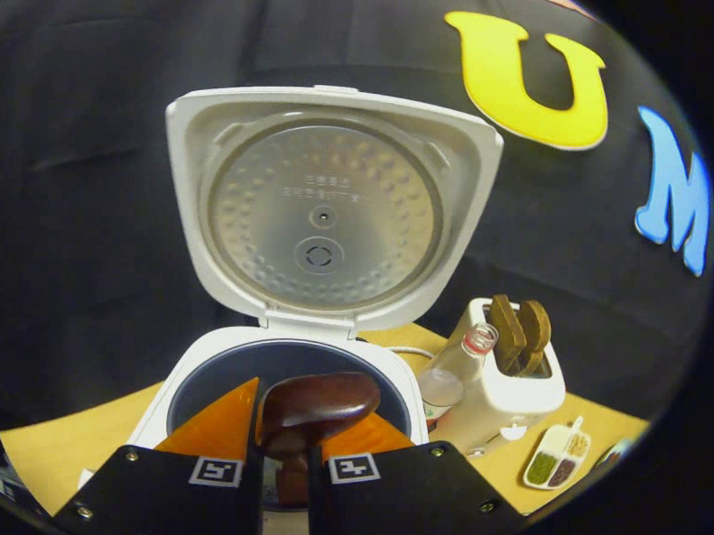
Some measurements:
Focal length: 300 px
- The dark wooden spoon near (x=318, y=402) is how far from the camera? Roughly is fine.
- 84 mm.
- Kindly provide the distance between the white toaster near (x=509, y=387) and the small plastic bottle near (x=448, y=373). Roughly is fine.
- 72 mm.
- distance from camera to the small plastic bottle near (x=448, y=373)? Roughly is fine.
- 265 mm.
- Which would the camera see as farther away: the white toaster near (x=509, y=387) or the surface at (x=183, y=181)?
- The white toaster near (x=509, y=387).
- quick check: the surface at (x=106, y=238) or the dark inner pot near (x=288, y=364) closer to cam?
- The dark inner pot near (x=288, y=364).
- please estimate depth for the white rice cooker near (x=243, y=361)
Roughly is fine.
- 242 mm.
